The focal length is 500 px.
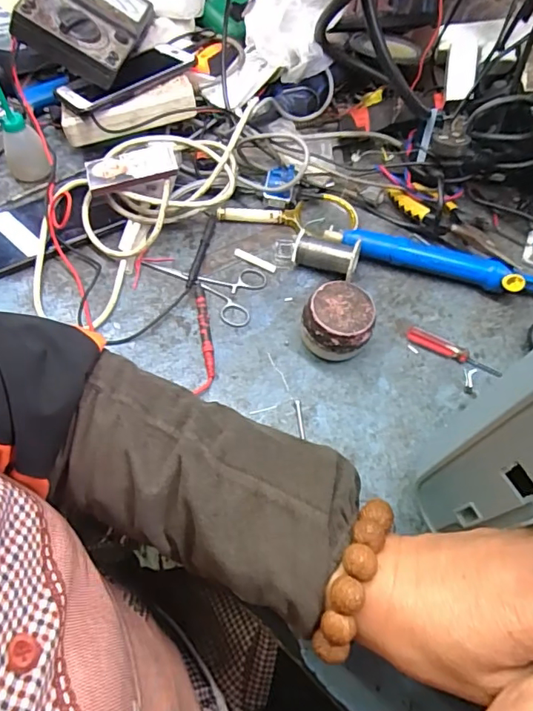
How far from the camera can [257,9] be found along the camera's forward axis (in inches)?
21.06

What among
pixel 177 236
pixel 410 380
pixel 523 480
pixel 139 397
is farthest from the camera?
pixel 177 236

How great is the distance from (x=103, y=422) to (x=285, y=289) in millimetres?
254

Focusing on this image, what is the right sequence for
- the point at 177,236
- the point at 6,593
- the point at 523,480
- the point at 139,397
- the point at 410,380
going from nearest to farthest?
the point at 6,593
the point at 523,480
the point at 139,397
the point at 410,380
the point at 177,236

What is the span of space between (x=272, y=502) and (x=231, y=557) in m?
0.04

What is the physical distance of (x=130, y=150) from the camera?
0.49 m

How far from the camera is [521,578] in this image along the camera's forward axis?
0.836 ft

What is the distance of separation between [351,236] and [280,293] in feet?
0.31

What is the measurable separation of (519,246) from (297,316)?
10.78 inches

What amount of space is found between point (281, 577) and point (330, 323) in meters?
0.21

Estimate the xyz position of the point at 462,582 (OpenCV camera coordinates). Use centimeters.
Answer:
(9.7, 11.3, 26.7)

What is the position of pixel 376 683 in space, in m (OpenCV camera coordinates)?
(0.073, 0.218, 0.357)

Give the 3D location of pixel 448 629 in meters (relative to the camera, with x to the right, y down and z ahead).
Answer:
(0.087, 0.132, 0.259)

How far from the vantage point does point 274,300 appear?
502 mm

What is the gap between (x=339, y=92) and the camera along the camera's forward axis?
66.7 cm

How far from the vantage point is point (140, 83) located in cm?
52.9

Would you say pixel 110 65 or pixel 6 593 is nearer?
pixel 6 593

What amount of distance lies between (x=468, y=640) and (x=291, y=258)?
367mm

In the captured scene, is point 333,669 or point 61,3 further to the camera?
point 61,3

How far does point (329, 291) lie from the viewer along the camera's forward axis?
445mm

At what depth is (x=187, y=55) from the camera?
57.2 cm

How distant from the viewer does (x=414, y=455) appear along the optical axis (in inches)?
17.31

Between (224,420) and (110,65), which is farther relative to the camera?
(110,65)
